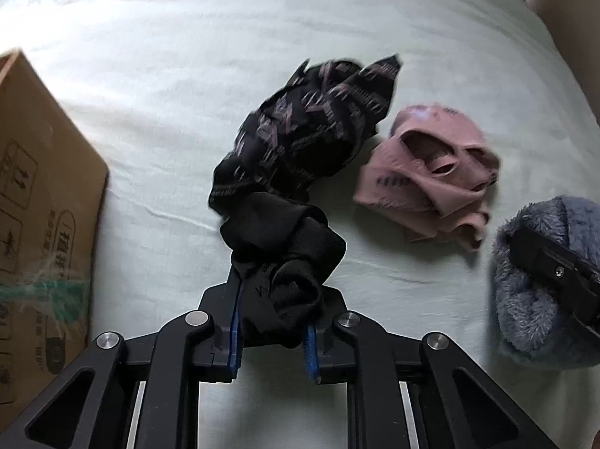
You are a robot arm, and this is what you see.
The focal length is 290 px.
> What's the black garment at (x=284, y=244)'s width? Answer in a sentence.
It measures about 1.3 inches.
> From where this photo was taken, how far away is the pink garment at (x=428, y=176)? Answer in a sentence.
I'd say 4.0 inches.
